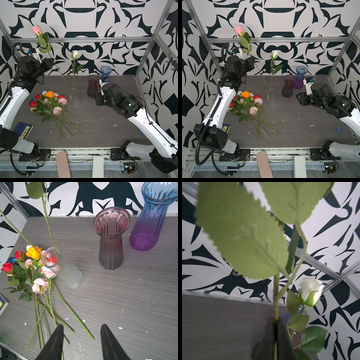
1. What offset, measured in the gripper's frame, separates the fingertips from the blue-purple vase near (150, 220)?
a: left 220 mm, then down 82 mm, then forward 290 mm b: left 220 mm, then up 82 mm, then forward 290 mm c: right 220 mm, then down 82 mm, then forward 290 mm d: right 220 mm, then up 82 mm, then forward 290 mm
d
